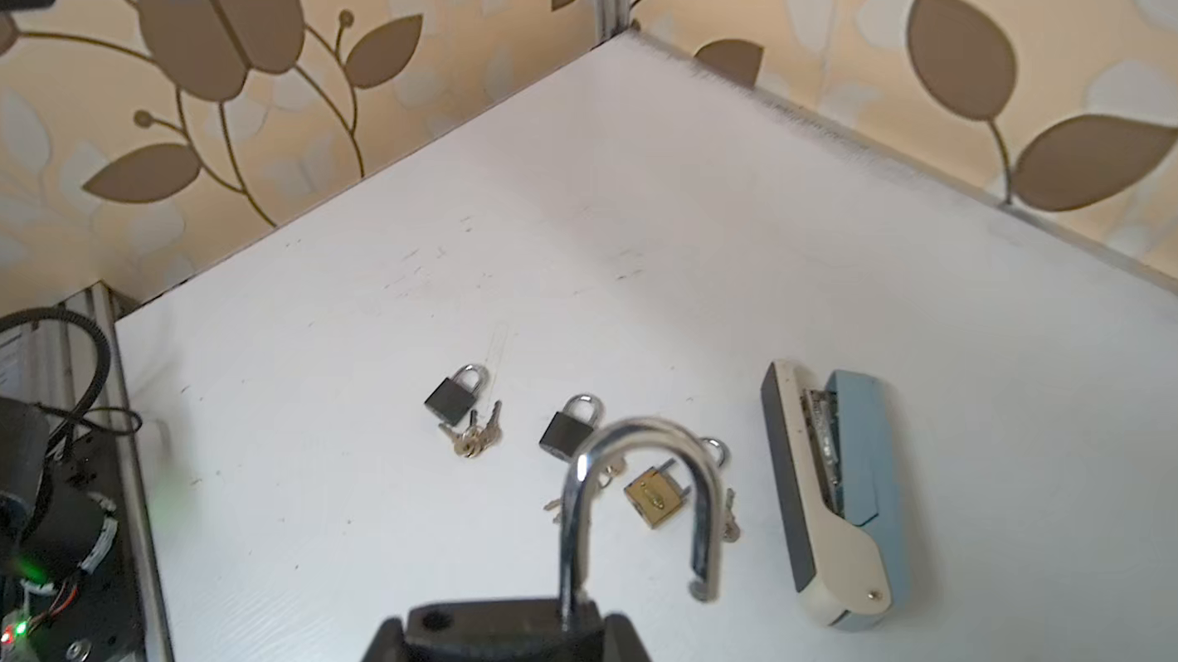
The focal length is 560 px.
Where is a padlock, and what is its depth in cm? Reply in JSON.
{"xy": [562, 432], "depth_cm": 40.9}
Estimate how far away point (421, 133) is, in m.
0.753
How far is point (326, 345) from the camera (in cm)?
51.8
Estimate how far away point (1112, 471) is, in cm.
33.8
